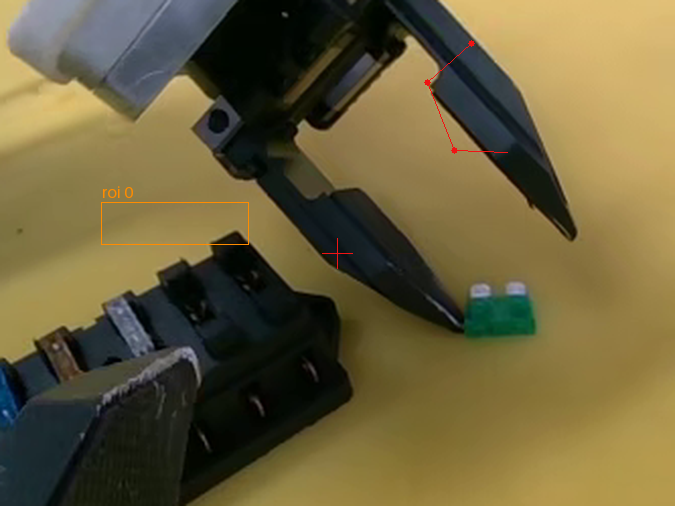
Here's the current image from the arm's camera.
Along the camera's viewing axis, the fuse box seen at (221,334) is 18.1 cm out.
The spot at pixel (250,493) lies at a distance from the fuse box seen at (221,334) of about 3.9 cm.
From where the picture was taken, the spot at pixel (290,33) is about 19.4 cm away.
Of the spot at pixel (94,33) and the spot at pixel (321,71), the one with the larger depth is the spot at pixel (321,71).
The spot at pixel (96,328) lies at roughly 19.3 cm from the camera.
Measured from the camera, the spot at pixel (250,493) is 18.8 cm away.
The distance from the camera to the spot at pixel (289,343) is 18.7 cm.
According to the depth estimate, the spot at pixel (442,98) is 20.2 cm from the camera.
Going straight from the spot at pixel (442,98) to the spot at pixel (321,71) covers 3.1 cm.
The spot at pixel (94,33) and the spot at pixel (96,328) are 7.5 cm apart.
